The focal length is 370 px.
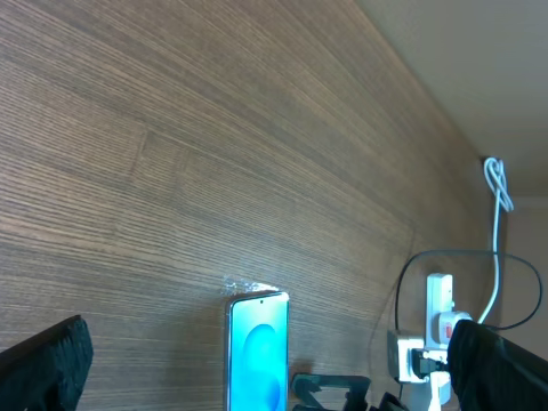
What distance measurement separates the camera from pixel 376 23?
505 millimetres

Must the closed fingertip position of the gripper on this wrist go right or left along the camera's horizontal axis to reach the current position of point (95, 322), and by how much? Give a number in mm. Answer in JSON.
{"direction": "left", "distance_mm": 120}

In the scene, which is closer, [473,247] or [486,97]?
[486,97]

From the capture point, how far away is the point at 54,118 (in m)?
0.234

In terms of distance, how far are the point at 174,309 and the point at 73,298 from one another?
75mm

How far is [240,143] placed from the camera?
34.0cm

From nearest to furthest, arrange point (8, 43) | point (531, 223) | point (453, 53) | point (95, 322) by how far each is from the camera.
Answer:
point (8, 43) → point (95, 322) → point (453, 53) → point (531, 223)

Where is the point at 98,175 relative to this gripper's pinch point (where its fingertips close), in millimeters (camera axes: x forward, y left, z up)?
(158, 119, 55)

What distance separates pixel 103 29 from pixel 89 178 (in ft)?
0.346

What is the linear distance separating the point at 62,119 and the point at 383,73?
427 mm

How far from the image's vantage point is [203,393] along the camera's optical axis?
0.306m

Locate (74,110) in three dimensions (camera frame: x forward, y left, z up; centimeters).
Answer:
(24.3, 13.1, 6.3)

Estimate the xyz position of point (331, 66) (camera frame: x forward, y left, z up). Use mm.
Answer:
(439, -68, 165)

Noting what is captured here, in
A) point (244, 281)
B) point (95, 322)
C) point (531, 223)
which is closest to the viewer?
point (95, 322)

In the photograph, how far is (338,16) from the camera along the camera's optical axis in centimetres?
45.0

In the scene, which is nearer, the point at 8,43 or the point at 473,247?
the point at 8,43

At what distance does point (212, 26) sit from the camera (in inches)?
12.66

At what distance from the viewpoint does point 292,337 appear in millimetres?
381

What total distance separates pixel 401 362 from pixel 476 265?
551 mm

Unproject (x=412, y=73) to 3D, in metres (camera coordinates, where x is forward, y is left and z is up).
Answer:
(0.587, -0.221, 0.210)

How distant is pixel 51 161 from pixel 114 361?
14.2cm

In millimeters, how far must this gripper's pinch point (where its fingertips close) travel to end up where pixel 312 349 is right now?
333

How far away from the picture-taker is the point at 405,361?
1.060 ft

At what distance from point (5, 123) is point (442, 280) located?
0.597 m

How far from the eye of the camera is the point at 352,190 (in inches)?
18.16

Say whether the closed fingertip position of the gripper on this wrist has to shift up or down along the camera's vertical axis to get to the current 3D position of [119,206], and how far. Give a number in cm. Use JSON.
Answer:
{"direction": "up", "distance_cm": 3.4}

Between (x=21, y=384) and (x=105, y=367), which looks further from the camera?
(x=105, y=367)
